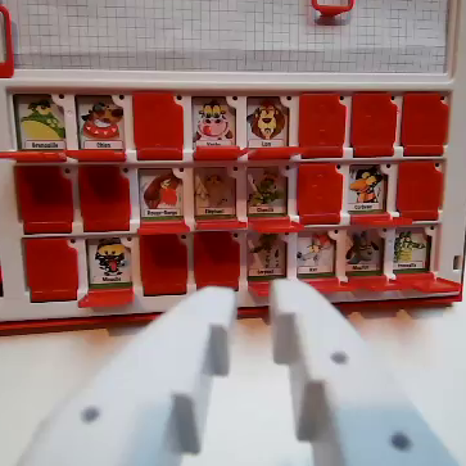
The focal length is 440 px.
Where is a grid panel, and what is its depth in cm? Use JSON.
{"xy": [217, 16], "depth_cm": 24.0}
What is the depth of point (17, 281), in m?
0.25
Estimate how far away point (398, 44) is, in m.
0.25
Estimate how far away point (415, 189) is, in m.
0.27
